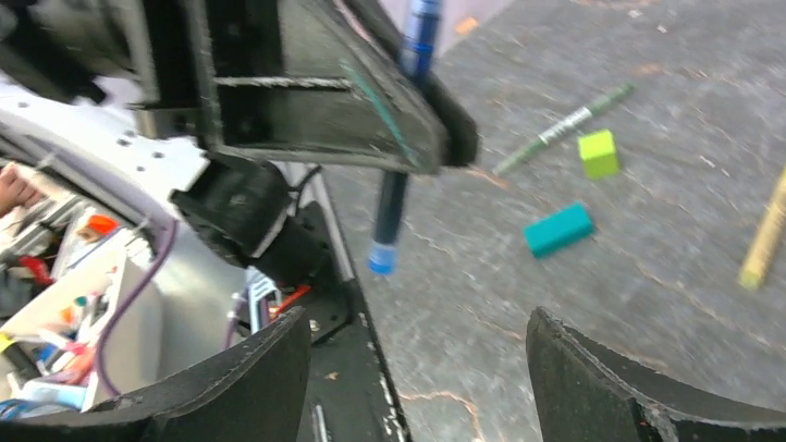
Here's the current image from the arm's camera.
Sliding a ruler held flat across the picture from its top edge downward, which of the green pen @ (562,129) or the yellow pen @ (772,218) does the ruler reach first?
=> The green pen.
Using column numbers that increase to the right, is the column of the green cube @ (600,154) the bigger number compared with the yellow pen @ (772,218)?
=> No.
Counting sideways only, which of the yellow pen @ (772,218) or the green pen @ (562,129) sits farther from the left side of the frame?
=> The yellow pen.
Scanning this photo from top to bottom, which do you reach first, the teal block @ (557,229) or the green cube @ (600,154)?
=> The green cube.
If a cord tied at the lens exactly reached the green pen @ (562,129), would it be too short for the yellow pen @ (772,218)?
=> No.
If the camera moved only as far as the green pen @ (562,129) is away, would it still fall short of the yellow pen @ (772,218)?
=> No.
